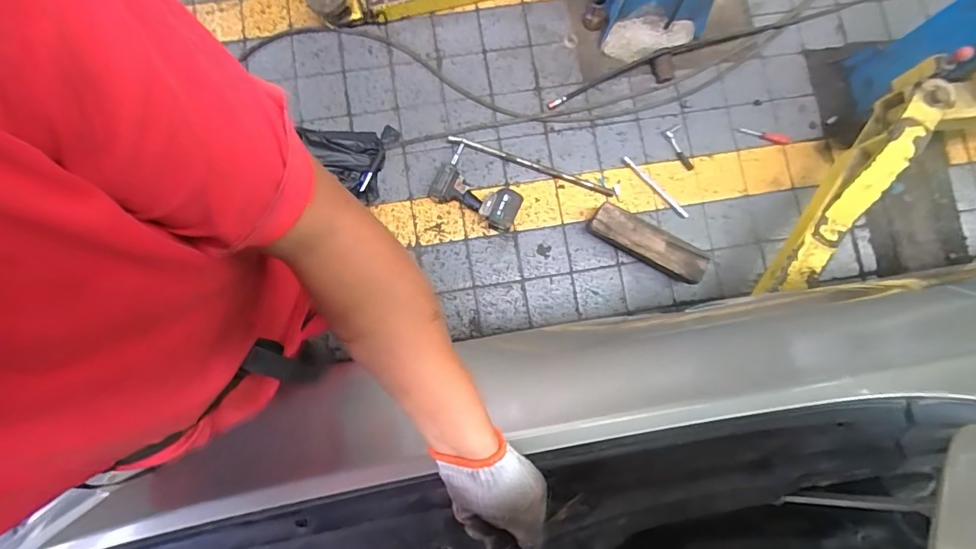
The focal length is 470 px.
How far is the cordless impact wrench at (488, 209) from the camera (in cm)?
145.7
